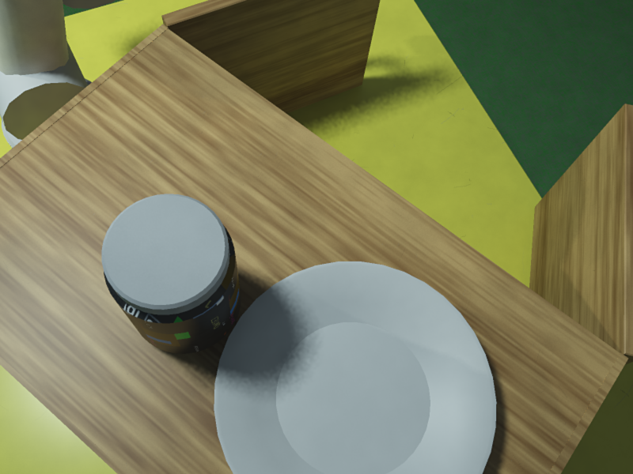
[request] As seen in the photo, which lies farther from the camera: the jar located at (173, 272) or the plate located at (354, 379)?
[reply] The plate
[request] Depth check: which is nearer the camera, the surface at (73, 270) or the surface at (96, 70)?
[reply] The surface at (73, 270)
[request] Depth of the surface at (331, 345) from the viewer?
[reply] 18.1 inches
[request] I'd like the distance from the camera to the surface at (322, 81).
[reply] 30.3 inches
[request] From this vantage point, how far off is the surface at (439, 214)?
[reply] 29.7 inches
